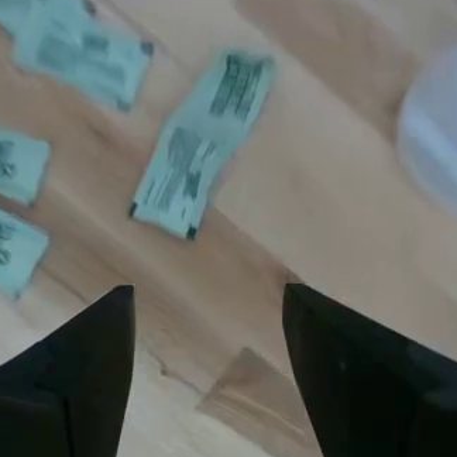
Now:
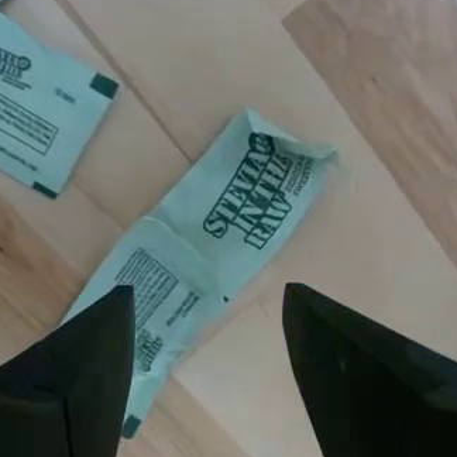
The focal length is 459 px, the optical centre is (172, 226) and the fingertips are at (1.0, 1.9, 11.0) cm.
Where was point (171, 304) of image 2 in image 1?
[201, 150]
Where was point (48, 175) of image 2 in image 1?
[124, 98]
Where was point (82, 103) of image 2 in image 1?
[136, 59]
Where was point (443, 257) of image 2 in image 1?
[350, 112]
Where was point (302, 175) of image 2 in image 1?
[257, 75]
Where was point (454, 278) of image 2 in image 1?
[360, 123]
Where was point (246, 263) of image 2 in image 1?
[237, 128]
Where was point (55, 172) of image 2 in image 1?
[127, 95]
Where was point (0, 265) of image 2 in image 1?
[106, 150]
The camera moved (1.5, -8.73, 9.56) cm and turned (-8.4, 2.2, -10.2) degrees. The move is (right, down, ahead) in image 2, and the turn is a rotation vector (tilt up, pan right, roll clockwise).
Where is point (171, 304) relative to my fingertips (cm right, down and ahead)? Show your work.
Same point in image 1: (201, 150)
Lens distortion: small
With the camera's turn undone = (201, 150) rotated by (8.4, -2.2, 10.2) degrees = (204, 84)
Disparity in y = 84 − 304 = -220 px
Pixels from centre = 84 − 226 = -142 px
Depth = (focal length × move down − pixels from centre × move ahead) ÷ disparity = (459 × (-8.73) − (-142) × 9.56) ÷ (-220) = (-4007.07 − (-1357.52)) ÷ (-220) = -2649.55 ÷ (-220) = 12.0 cm
Right of the camera = (x − centre x) × depth ÷ focal length = (171 − 172) × 12.0 ÷ 459 = 0.0 cm
Down from the camera = (y − centre y) × depth ÷ focal length = (304 − 226) × 12.0 ÷ 459 = 2.0 cm
From the fingertips = (right, down, depth) − fingertips = (0.0, 2.0, 12.0) − (1.0, 1.9, 11.0) = (-1.0, 0.1, 1.0) cm
Between the fingers? maybe
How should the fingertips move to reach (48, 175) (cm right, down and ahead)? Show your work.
Same point in image 1: (124, 98)
Lens distortion: small
With the camera's turn undone = (124, 98) rotated by (8.4, -2.2, 10.2) degrees = (134, 13)
Disparity in y = 13 − 175 = -162 px
Pixels from centre = 13 − 226 = -213 px
Depth = (focal length × move down − pixels from centre × move ahead) ÷ disparity = (459 × (-8.73) − (-213) × 9.56) ÷ (-162) = (-4007.07 − (-2036.28)) ÷ (-162) = -1970.79 ÷ (-162) = 12.2 cm
Right of the camera = (x − centre x) × depth ÷ focal length = (48 − 172) × 12.2 ÷ 459 = -3.3 cm
Down from the camera = (y − centre y) × depth ÷ focal length = (175 − 226) × 12.2 ÷ 459 = -1.4 cm
From the fingertips = (right, down, depth) − fingertips = (-3.3, -1.4, 12.2) − (1.0, 1.9, 11.0) = (-4.3, -3.3, 1.2) cm
Between the fingers? no
